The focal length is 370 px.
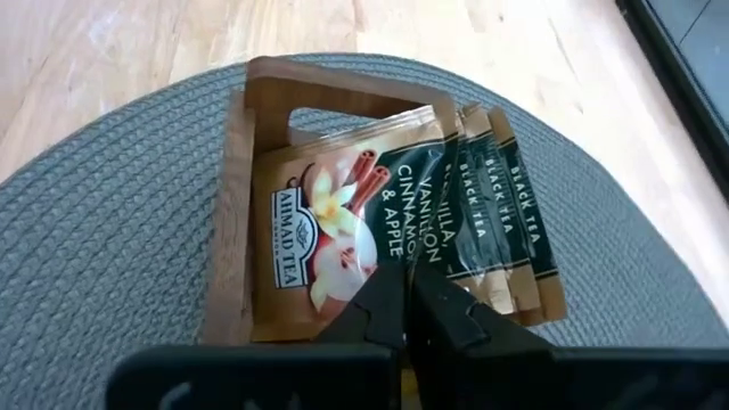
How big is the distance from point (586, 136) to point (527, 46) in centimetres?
8.6

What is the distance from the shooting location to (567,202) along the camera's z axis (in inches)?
8.56

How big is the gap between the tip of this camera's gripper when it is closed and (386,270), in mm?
16

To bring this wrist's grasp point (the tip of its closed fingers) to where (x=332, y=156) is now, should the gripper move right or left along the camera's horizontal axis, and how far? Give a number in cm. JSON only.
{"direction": "left", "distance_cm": 2.1}

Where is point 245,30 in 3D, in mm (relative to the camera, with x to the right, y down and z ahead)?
(-65, -94, 197)

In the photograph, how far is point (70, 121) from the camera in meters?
0.145

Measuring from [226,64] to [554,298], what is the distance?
175 mm

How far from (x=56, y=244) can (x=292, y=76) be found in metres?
0.100

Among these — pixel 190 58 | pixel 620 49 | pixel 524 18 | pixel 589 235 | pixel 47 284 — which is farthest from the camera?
pixel 620 49

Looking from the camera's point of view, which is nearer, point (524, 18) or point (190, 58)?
point (190, 58)

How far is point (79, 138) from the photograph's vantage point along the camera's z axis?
142 millimetres

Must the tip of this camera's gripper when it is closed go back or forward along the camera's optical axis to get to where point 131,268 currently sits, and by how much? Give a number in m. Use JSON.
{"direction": "forward", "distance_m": 0.020}

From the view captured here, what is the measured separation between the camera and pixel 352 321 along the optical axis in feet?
0.219

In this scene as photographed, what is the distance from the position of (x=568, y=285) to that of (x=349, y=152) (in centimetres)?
14.6

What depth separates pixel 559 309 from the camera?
0.287ft

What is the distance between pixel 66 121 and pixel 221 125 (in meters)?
0.058

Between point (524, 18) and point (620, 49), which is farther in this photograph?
point (620, 49)

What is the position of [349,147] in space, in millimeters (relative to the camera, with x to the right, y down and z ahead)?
(-5, -18, 112)

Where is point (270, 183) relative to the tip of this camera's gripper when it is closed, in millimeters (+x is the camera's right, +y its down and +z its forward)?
(-41, -25, 7)

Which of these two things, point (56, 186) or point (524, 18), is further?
point (524, 18)

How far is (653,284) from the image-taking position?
211 millimetres

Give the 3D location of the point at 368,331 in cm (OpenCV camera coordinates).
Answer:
(0.0, 2.2, 6.3)

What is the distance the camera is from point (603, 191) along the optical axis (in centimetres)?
23.3

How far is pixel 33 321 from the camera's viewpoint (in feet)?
0.372

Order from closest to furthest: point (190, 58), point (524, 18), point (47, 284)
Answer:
point (47, 284)
point (190, 58)
point (524, 18)

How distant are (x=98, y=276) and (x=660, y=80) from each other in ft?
1.453

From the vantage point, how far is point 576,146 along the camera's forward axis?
0.806 ft
